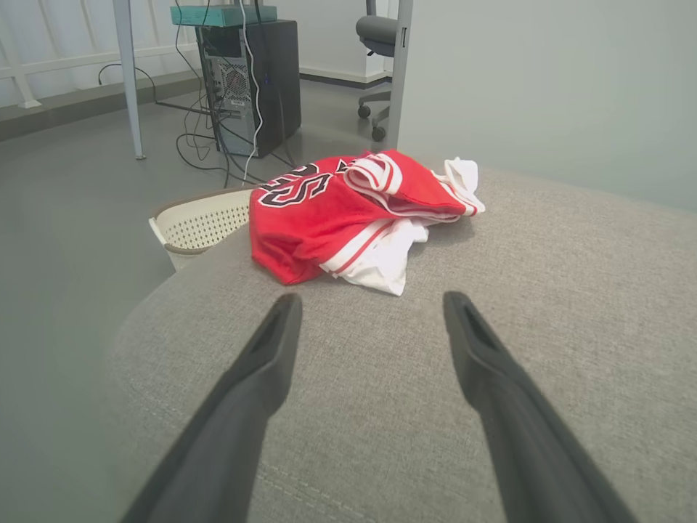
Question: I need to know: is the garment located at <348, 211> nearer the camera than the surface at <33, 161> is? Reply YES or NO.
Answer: YES.

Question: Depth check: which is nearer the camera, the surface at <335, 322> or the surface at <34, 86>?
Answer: Should be the surface at <335, 322>.

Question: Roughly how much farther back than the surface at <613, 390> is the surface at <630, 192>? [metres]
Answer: The gap is 0.472 m.

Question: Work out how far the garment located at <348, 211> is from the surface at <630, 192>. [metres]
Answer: approx 0.687 m

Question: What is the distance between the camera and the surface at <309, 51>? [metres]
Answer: Maybe 2.623 m.

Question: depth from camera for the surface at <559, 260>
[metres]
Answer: Close to 0.288 m.

